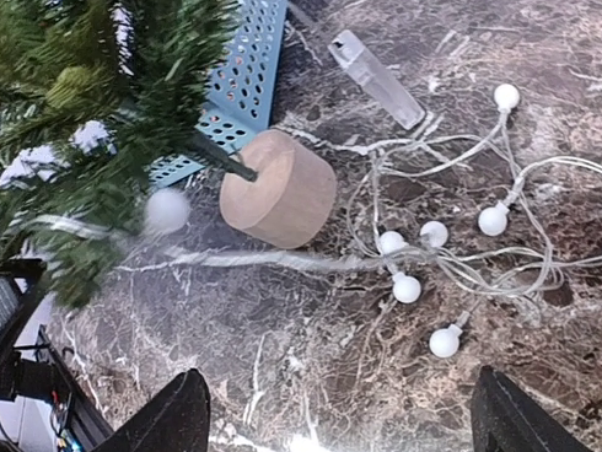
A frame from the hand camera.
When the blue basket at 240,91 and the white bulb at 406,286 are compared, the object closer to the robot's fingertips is the white bulb.
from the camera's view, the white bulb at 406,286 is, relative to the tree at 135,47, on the right.
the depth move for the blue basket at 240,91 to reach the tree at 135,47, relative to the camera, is closer
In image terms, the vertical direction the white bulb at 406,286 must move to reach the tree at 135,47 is up.
